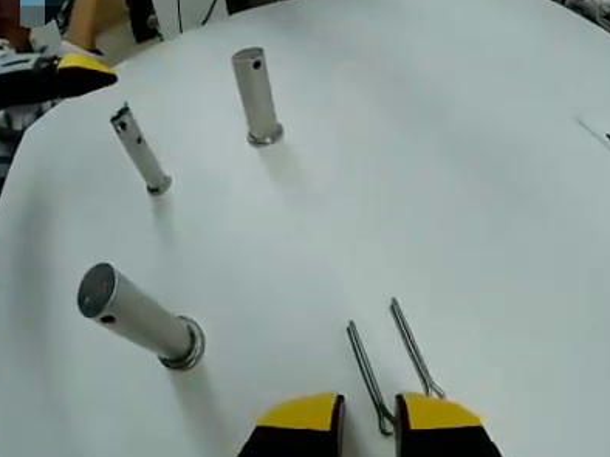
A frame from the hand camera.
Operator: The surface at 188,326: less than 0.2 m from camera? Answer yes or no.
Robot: Yes
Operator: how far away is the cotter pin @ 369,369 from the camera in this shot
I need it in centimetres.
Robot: 12.7 cm
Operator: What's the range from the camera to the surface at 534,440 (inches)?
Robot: 3.7 in
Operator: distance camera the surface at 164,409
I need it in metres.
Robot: 0.127 m
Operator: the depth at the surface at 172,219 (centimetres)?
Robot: 19.2 cm
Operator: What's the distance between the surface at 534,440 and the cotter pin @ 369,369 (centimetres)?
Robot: 8.5 cm
